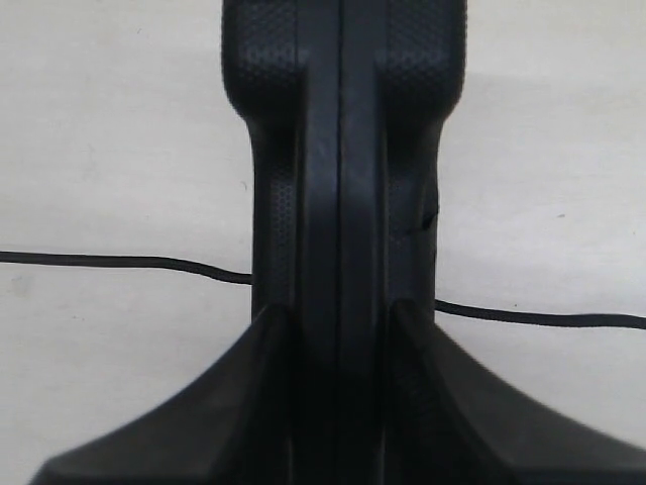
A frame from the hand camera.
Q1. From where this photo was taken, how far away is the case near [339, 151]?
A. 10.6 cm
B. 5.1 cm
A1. A. 10.6 cm

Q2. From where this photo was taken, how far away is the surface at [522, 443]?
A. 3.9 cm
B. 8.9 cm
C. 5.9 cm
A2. C. 5.9 cm

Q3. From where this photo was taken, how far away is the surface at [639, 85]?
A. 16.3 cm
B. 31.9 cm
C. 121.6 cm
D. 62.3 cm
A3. B. 31.9 cm

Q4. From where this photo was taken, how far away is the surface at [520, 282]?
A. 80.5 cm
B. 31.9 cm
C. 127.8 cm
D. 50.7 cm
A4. B. 31.9 cm

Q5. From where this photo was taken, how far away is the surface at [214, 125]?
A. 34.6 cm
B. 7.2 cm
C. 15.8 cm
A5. A. 34.6 cm

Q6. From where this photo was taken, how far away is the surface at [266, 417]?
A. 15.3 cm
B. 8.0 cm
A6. B. 8.0 cm

